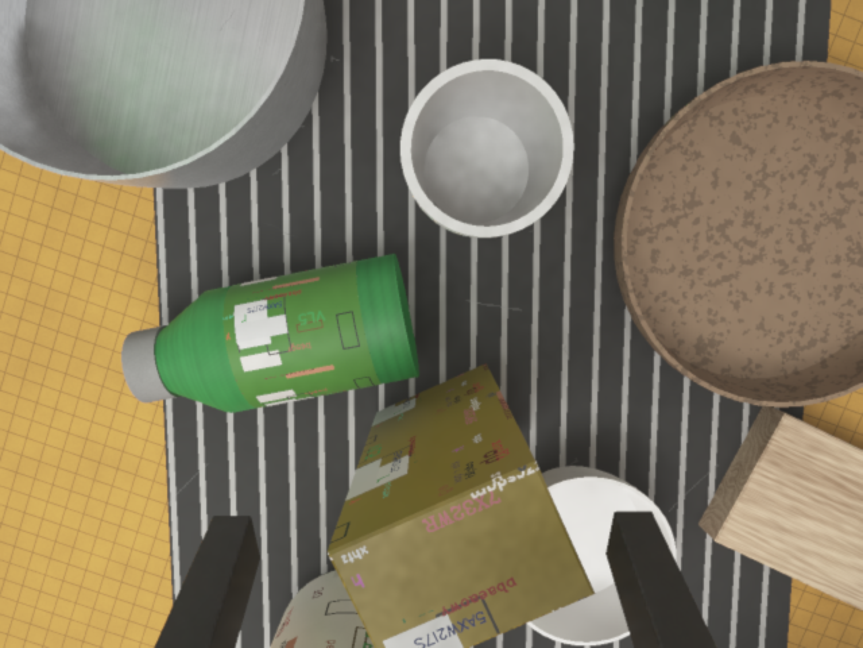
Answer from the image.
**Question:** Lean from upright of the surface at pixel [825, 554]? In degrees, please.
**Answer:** 90°.

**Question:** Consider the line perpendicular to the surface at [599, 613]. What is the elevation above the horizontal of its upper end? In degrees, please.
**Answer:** 11°.

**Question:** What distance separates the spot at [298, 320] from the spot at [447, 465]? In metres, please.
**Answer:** 0.09 m.

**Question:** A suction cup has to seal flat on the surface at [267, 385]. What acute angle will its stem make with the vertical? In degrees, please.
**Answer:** 35°.

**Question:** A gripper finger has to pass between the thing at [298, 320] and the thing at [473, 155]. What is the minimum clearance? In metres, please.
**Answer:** 0.02 m.

